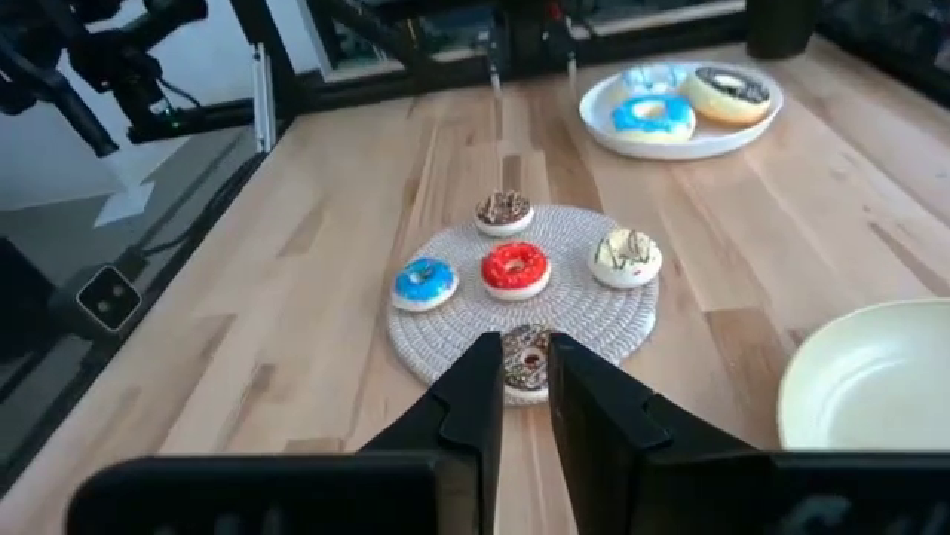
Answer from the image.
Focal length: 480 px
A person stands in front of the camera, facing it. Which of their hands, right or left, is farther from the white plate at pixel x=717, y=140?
Right.
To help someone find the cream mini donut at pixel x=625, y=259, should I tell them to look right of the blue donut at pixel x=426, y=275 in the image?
Yes.
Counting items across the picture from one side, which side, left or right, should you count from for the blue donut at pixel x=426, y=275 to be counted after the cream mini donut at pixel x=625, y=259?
Right.
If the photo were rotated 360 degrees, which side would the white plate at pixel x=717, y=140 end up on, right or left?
Right.
